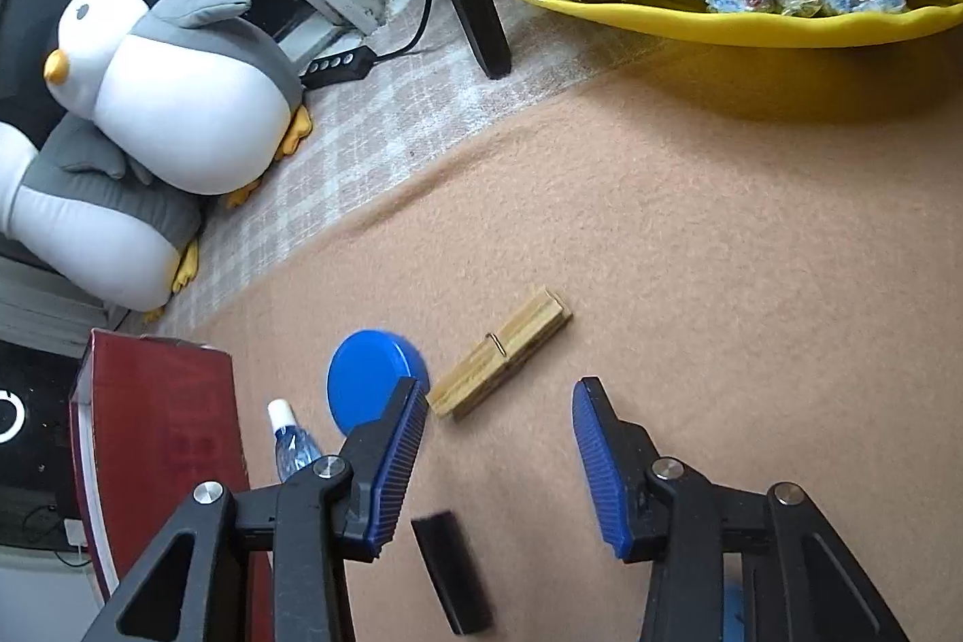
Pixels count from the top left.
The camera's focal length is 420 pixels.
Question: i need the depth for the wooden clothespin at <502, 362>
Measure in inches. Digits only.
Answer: 5.5

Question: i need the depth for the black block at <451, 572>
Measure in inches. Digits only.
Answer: 5.0

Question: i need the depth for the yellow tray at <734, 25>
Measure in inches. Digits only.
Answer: 3.4

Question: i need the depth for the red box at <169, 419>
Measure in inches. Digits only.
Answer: 7.0

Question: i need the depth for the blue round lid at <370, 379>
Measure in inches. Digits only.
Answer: 6.4

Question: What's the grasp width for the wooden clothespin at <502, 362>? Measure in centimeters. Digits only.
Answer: 1.6

